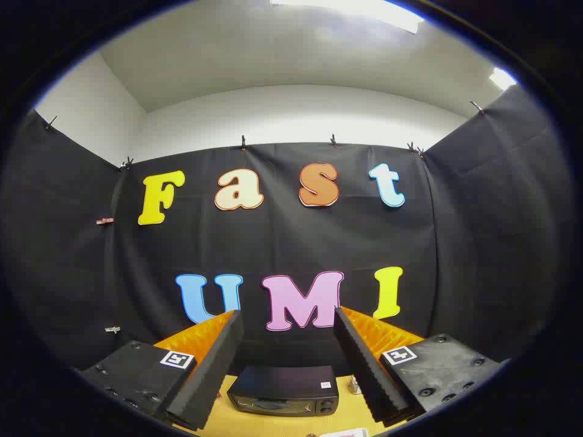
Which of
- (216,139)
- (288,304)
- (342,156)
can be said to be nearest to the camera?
(288,304)

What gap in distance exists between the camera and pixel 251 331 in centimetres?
68.7

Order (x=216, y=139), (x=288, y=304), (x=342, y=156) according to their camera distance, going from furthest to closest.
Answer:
(x=216, y=139) → (x=342, y=156) → (x=288, y=304)

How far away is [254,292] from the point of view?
0.75m

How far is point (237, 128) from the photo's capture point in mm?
1426

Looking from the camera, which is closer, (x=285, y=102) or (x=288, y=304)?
(x=288, y=304)

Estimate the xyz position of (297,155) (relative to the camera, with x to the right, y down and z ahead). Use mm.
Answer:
(30, -374, 959)

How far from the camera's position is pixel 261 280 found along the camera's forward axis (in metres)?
0.76

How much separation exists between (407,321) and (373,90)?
102.80 inches

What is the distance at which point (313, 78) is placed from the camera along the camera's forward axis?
1.58 m

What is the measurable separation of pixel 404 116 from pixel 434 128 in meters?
0.45

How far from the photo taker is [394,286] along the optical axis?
764 mm

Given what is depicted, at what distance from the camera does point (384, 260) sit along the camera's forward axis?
2.635 feet

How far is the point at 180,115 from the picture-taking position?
59.70 inches

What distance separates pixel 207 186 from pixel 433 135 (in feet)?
7.28

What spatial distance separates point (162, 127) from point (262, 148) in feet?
4.76

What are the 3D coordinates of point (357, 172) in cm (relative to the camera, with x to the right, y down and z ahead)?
(33.8, -27.4, 94.1)

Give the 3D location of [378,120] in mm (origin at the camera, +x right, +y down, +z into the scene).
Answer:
(822, -1070, 1496)

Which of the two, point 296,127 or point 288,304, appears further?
point 296,127

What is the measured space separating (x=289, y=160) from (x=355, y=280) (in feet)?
2.35

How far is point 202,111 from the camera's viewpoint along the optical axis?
151.9cm

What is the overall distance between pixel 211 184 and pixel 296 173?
416 mm

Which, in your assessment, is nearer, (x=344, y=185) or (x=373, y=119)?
(x=344, y=185)
